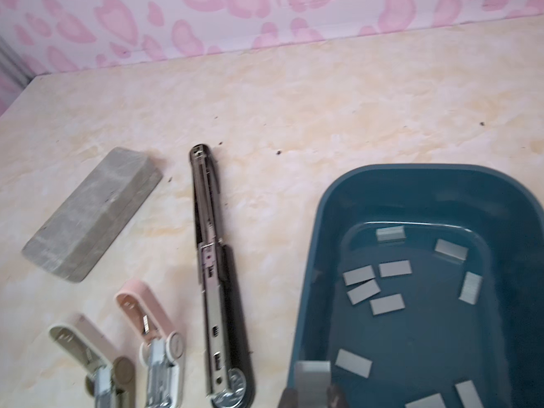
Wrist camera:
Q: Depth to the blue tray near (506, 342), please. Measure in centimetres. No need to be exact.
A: Looks like 21 cm.
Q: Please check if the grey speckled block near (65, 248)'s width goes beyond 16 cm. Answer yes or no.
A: no
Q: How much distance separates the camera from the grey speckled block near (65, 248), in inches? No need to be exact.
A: Its depth is about 12 in.
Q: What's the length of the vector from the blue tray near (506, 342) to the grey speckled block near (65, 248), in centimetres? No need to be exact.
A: That's roughly 43 cm.
